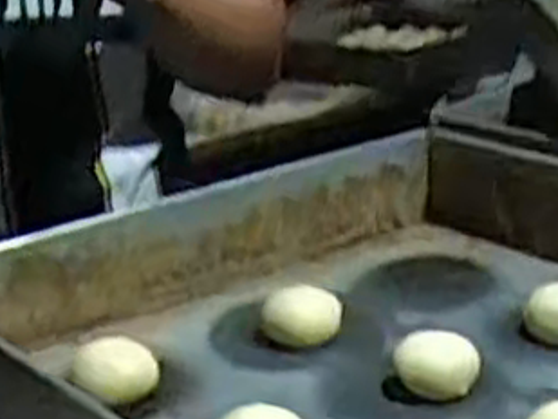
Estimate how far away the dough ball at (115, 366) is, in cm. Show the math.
Opposite edges: (70, 370), (160, 370)
Actual size ≈ 5.1 cm
Apparent size = 160 - 70 = 90 px
Focal length ≈ 1230 px
Distance from the camera = focal length × actual size / apparent size = 1230 × 5.1 / 90 = 69.7 cm
